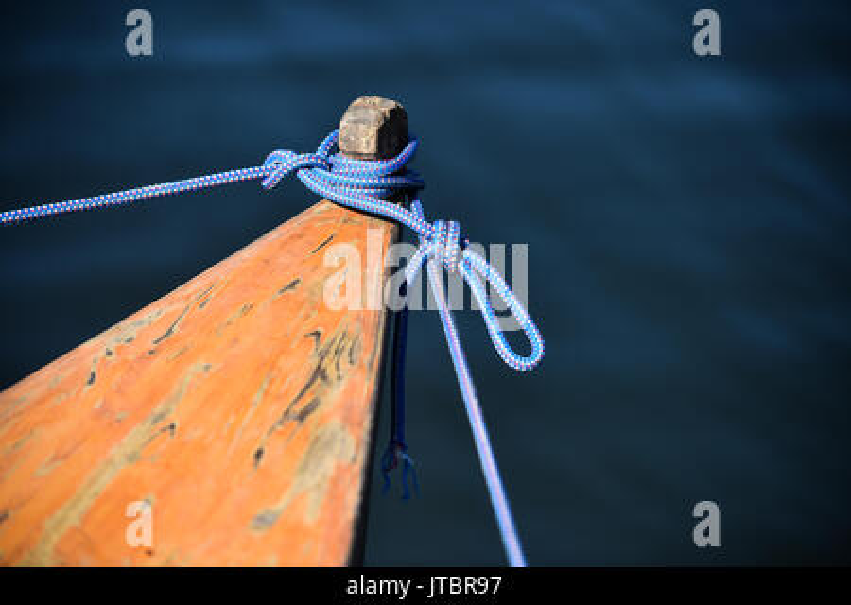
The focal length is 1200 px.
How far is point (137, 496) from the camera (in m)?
0.624
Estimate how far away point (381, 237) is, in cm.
77.9
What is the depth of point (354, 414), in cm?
65.5
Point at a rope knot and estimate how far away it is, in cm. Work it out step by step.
Position in the image: (447, 244)
Edges: (445, 222), (451, 271)
Size in the image = √((451 - 445)² + (271 - 222)²) = 49 px
True size ≈ 3.2 cm
Distance = focal length × true size / size in the image = 1200 × 3.2 / 49 = 78.4 cm
